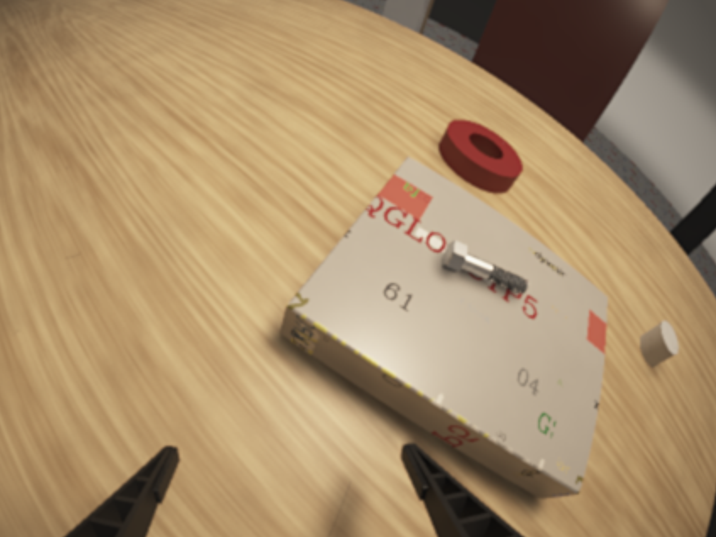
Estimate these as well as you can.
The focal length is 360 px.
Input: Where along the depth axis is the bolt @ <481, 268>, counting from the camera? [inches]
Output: Depth: 6.4 in.
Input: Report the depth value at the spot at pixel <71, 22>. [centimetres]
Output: Maybe 31.0 cm.
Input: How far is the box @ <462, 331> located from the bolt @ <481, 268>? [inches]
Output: It's about 1.2 in.
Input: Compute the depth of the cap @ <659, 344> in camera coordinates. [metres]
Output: Somewhere near 0.209 m.
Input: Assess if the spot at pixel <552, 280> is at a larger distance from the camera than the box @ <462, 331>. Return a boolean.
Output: true
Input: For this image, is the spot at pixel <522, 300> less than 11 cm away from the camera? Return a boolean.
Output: false
